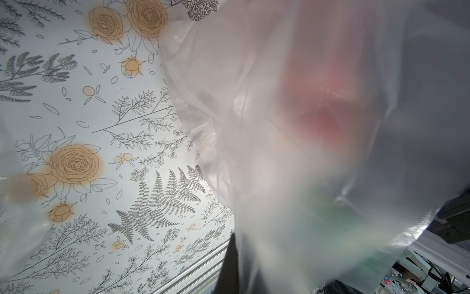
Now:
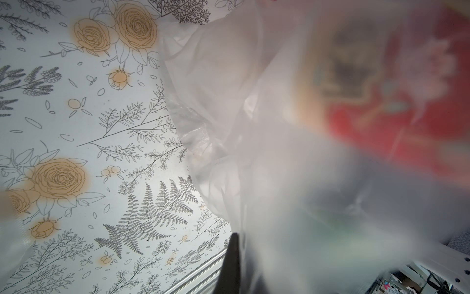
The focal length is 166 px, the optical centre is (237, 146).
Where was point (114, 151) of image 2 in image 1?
[126, 139]
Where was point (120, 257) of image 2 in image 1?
[132, 243]
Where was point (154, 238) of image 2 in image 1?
[164, 225]
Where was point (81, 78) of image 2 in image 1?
[95, 65]
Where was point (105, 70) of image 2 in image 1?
[118, 59]
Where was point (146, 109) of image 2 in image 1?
[156, 98]
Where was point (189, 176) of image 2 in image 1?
[197, 166]
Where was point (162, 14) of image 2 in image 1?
[172, 3]
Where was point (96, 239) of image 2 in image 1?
[109, 225]
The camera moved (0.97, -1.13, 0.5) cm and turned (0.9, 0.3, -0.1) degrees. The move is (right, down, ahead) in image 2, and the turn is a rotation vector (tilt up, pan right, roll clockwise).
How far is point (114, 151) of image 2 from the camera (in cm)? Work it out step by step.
Match in image 1: (126, 139)
Lens distortion: small
Corrected for the turn = (126, 139) rotated by (-0.9, -0.3, 0.1) degrees = (125, 141)
Disparity in x = 125 − 114 = 11 px
Pixels from centre = 125 − 237 = -112 px
Depth = (focal length × move right − pixels from centre × move ahead) ÷ disparity = (166 × 0.97 − (-112) × 0.5) ÷ 11 = (161.02 − (-56)) ÷ 11 = 217.02 ÷ 11 = 19.7 cm
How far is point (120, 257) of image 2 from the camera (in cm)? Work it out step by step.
Match in image 1: (132, 243)
Lens distortion: small, but non-square pixels can throw off triangulation
Depth ≈ 23.7 cm
